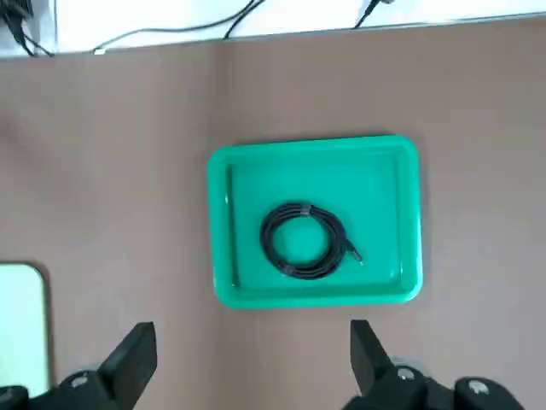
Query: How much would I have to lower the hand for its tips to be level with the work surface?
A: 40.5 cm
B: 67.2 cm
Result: A: 40.5 cm
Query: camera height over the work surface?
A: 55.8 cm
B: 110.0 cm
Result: A: 55.8 cm
